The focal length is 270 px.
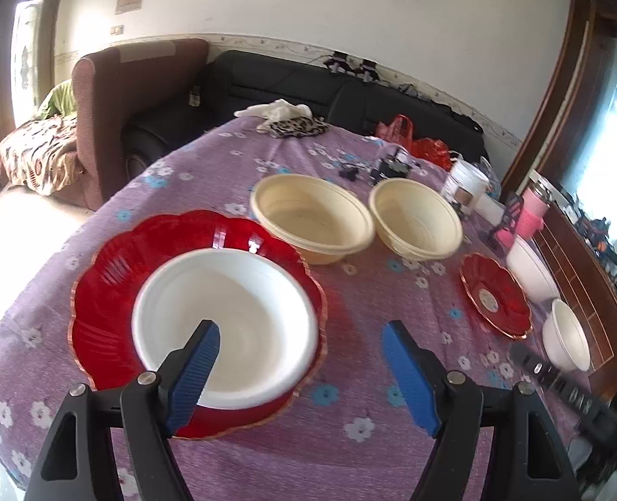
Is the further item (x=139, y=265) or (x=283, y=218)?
(x=283, y=218)

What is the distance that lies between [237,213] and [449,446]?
1.043 feet

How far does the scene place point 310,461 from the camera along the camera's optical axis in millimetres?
147

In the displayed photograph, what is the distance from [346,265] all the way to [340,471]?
0.221 m

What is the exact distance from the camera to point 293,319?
0.198 meters

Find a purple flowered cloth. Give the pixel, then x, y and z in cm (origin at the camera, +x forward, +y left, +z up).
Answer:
[346, 470], at (14.7, -3.0, -16.6)

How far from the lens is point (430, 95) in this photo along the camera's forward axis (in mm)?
1360

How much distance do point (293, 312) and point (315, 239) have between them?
0.141 meters

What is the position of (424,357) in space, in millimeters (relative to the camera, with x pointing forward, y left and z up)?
(82, -41, -38)

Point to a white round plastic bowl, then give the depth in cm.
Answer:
(225, 324), 20.9 cm

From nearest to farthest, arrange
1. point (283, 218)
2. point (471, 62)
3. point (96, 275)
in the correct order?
point (96, 275)
point (283, 218)
point (471, 62)

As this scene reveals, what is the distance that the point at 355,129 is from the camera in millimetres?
1325

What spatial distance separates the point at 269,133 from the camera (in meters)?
0.535

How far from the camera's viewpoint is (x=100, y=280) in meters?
0.164

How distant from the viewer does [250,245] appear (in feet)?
0.791

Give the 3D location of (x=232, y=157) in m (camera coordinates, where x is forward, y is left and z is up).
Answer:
(0.417, 0.128, 0.159)

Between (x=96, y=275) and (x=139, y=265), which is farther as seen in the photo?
(x=139, y=265)

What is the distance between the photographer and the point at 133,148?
1039 mm

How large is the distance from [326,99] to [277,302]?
1.405 metres
